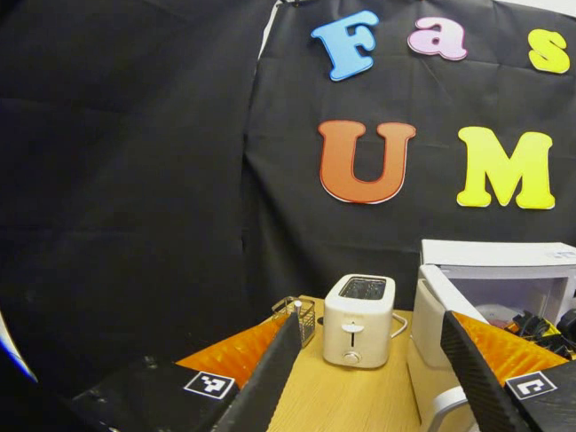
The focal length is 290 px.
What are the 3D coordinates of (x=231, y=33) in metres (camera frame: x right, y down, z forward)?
(-0.268, -0.706, 0.807)

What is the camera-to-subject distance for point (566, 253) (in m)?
0.369

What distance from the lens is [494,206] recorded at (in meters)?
0.685

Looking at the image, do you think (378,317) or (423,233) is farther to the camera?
(423,233)

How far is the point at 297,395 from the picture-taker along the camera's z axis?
0.383 meters

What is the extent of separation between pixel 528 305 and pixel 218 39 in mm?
1245

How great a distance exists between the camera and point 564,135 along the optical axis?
1.823ft

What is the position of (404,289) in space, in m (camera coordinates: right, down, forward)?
(0.342, 0.265, 0.793)

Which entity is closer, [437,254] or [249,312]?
[437,254]

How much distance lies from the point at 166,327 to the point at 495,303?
0.886 meters

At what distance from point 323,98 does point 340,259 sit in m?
0.610

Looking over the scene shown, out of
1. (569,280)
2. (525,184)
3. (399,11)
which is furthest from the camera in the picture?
(399,11)

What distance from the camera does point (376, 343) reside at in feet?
1.402

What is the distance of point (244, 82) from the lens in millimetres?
904

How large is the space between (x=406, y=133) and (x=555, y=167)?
522 mm

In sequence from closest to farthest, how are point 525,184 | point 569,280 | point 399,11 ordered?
point 569,280
point 525,184
point 399,11

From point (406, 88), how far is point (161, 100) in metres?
0.773

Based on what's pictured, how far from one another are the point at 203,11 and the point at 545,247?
128.7cm

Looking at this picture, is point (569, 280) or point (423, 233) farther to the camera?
point (423, 233)

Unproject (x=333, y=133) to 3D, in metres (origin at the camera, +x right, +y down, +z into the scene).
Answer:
(0.137, -0.302, 0.874)

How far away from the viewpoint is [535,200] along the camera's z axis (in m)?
0.619

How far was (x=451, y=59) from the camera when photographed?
714mm

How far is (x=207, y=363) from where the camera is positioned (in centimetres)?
10.1
